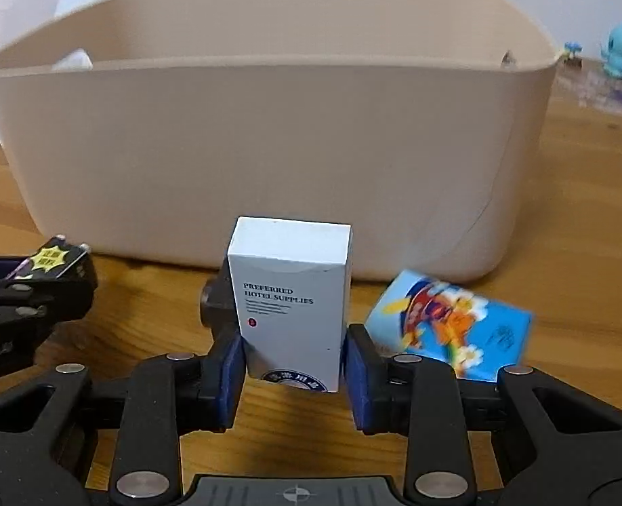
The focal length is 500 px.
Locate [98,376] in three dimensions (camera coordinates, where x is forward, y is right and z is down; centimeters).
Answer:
(21.4, -9.7, 5.7)

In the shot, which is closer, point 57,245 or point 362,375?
point 362,375

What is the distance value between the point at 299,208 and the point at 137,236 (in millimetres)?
89

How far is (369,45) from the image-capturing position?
351 mm

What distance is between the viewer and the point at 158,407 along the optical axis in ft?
0.259

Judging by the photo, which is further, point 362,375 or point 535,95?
point 535,95

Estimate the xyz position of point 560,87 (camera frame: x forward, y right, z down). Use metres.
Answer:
(0.481, 0.272, -0.174)

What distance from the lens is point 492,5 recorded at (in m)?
0.296

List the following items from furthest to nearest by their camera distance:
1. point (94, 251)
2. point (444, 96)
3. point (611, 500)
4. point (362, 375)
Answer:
point (94, 251)
point (444, 96)
point (362, 375)
point (611, 500)

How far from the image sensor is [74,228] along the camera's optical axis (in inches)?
10.22

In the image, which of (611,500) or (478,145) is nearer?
(611,500)

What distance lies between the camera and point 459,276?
0.244 meters

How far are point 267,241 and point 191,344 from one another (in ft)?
0.425

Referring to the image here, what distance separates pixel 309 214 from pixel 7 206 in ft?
0.822

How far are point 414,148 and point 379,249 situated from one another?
0.057m

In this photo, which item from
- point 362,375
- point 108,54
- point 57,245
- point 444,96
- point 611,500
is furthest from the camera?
point 108,54

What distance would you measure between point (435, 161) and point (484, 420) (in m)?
0.129

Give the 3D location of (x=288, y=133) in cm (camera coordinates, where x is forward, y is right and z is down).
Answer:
(19.4, -0.9, -4.7)

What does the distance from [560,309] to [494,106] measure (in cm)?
11.8

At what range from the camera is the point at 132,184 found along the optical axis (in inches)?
8.80

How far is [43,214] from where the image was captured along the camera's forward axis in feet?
0.854

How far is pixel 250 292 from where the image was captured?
12.2 cm

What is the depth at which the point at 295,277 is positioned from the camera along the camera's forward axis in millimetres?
117
